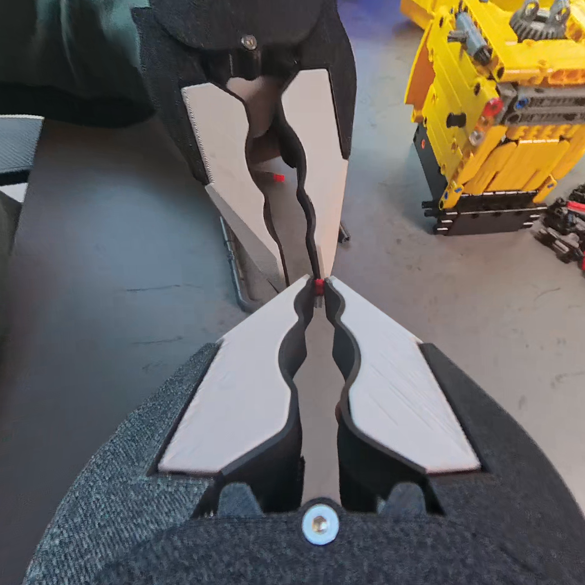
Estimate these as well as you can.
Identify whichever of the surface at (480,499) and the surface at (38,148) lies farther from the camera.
The surface at (38,148)
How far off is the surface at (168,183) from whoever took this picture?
Around 26.7 centimeters
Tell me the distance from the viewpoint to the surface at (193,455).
Around 6.6 centimeters
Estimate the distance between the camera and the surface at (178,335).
Around 20.4 centimeters
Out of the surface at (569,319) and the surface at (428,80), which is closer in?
The surface at (569,319)
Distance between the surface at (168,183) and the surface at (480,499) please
Around 27.5 centimeters
